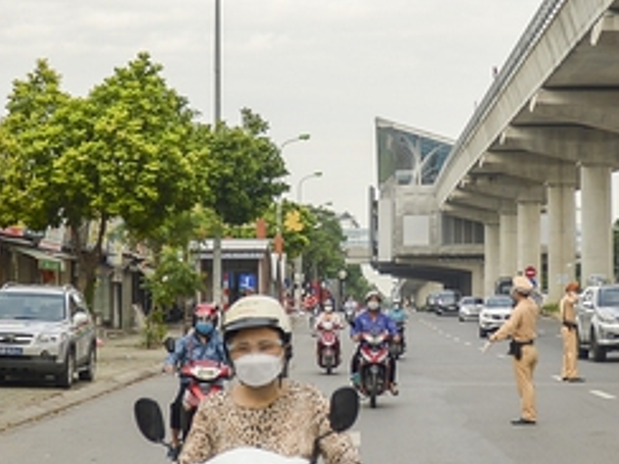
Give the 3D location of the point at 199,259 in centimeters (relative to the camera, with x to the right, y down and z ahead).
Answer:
(-460, 119, 6790)

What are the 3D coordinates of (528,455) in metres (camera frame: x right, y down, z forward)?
(2.14, 2.18, 15.52)

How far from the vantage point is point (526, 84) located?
66178 millimetres

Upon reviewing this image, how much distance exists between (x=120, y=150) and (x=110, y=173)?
0.72m

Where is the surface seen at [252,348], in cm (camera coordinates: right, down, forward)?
(-18, 38, 519)

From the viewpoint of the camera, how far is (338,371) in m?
32.5

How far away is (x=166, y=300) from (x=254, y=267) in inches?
553

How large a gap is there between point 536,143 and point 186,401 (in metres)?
62.8

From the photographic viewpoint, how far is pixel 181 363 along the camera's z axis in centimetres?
1435

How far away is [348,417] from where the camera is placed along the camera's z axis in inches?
205

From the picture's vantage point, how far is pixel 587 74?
59.9 meters

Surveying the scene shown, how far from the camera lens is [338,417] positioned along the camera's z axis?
17.1ft

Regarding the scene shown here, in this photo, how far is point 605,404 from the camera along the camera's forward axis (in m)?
22.3

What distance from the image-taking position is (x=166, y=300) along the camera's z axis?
4713 cm

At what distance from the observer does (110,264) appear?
2702 inches

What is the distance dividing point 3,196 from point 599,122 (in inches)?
1195
